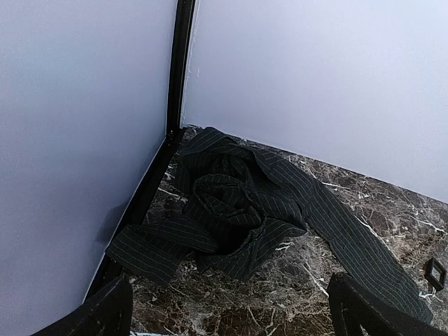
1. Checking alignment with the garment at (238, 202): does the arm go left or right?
right
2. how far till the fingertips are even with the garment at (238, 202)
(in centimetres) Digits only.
28.6
